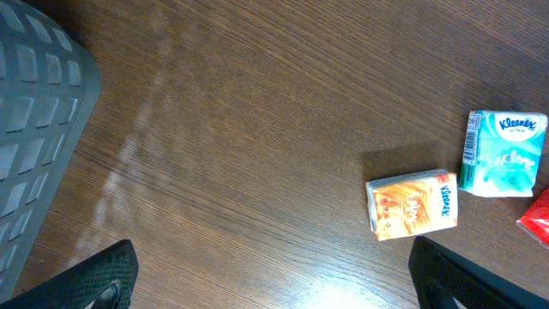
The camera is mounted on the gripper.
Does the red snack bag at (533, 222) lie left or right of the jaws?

right

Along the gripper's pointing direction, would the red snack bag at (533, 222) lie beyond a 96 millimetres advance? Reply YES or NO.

YES

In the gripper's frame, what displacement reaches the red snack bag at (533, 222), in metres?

right 0.246, down 0.102, forward 0.138

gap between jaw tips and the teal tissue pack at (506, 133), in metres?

0.249

